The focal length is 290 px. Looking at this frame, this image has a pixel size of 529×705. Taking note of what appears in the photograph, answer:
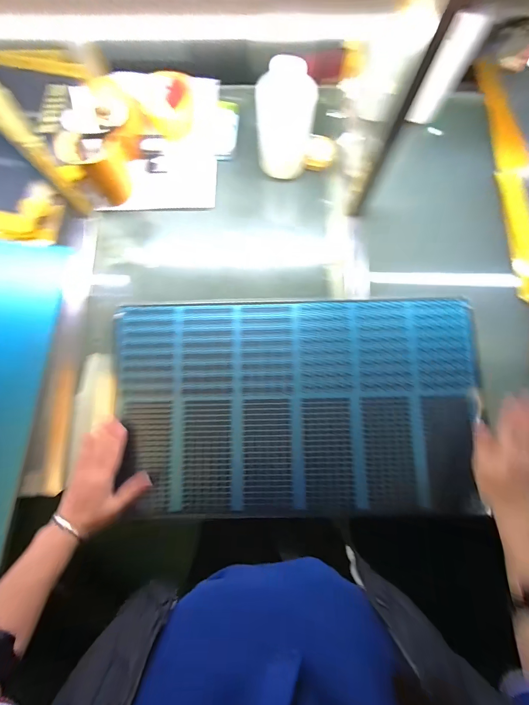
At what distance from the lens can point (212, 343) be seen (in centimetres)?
50.8

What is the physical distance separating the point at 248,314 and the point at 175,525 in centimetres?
61.3

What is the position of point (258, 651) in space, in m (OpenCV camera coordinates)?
(-0.004, 0.205, 0.200)

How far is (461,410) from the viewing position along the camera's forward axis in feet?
1.631

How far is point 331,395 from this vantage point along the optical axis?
492mm

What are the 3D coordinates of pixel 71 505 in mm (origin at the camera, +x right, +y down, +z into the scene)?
(-282, 224, 427)

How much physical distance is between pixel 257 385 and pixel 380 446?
0.742 ft

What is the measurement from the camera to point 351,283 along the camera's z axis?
526 millimetres

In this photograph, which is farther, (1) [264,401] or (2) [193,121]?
(2) [193,121]

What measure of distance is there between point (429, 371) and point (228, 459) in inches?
14.60

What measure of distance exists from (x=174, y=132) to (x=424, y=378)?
0.635 m

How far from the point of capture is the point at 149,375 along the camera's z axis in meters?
0.505

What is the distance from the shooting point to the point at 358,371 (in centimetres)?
49.5

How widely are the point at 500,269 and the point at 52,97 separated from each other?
95.8 cm

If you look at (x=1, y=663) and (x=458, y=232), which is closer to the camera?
(x=1, y=663)

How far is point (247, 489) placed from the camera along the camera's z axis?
0.471m

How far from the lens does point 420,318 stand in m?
0.513

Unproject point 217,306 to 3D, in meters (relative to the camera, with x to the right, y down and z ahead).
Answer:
(-0.084, -0.083, 0.518)

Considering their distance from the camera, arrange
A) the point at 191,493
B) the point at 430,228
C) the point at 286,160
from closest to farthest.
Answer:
1. the point at 191,493
2. the point at 286,160
3. the point at 430,228

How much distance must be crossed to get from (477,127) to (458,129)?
4.1 cm

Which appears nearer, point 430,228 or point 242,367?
point 242,367

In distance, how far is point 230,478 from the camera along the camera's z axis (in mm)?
474

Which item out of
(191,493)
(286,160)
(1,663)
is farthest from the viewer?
(286,160)
